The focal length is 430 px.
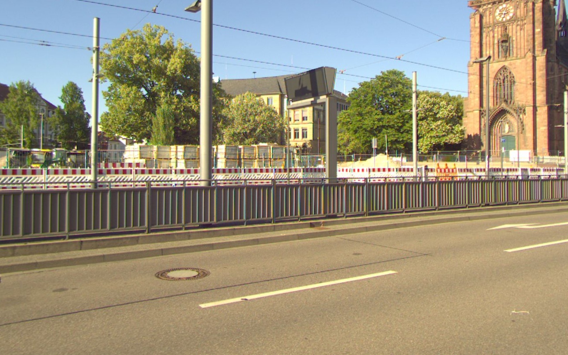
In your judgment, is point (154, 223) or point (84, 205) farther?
point (154, 223)

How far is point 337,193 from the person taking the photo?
35.3 feet

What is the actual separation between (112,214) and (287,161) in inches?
798

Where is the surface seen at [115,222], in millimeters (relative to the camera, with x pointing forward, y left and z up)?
(7606, 3052, -779)

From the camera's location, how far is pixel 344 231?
9996mm

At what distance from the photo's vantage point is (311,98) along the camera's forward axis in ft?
35.8

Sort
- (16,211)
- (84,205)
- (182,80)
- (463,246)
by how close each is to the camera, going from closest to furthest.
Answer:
(16,211)
(84,205)
(463,246)
(182,80)

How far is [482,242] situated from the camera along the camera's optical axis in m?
8.80

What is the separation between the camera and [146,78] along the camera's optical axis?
60.2 meters

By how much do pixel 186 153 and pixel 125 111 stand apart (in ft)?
120

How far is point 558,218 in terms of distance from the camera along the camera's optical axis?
1280 cm

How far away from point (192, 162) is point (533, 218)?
18299 millimetres

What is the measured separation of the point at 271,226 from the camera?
9406mm

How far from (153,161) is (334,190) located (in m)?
18.0

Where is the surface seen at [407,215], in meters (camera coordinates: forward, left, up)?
(11.80, -3.20, -0.94)

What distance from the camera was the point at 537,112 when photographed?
8406 cm

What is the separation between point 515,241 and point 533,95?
87.4 meters

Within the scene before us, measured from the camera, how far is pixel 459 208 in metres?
13.5

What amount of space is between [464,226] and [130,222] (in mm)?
7751

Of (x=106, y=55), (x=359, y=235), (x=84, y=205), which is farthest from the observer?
(x=106, y=55)

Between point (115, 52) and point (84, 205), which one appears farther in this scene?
point (115, 52)

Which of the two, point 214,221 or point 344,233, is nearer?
point 214,221

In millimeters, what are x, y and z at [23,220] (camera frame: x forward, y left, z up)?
(6689, 4232, -680)
